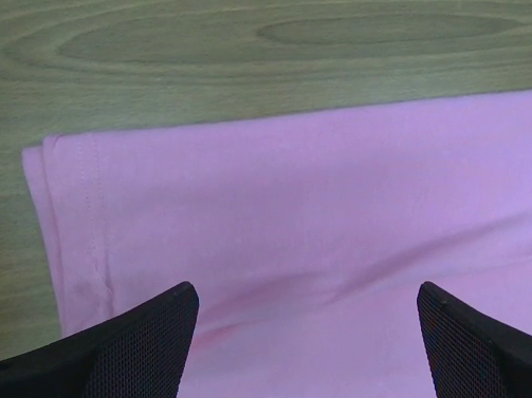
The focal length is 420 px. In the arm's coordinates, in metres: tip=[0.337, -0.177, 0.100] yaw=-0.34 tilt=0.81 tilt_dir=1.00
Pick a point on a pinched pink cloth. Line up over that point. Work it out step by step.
Pinched pink cloth: at (306, 224)
Going straight down, the gripper lands at: (276, 260)
Offset right in the image ≈ 0.017 m
Offset up in the image ≈ 0.020 m
Image right, in the arm's axes = (cos(yaw), sin(yaw)) = (cos(-0.34), sin(-0.34)) = (0.943, -0.333)
Image up, in the arm's axes = (-sin(yaw), cos(yaw)) = (0.333, 0.943)
Move = offset right × image right + offset up × image up = 0.017 × (0.943, -0.333) + 0.020 × (0.333, 0.943) = (0.023, 0.013) m
Goal = tip + move = (0.337, -0.177) + (0.023, 0.013) = (0.360, -0.164) m
Distance to move = √(0.023² + 0.013²) = 0.026 m
Already lined up (within 0.02 m)? 0.026 ≥ 0.02, so no
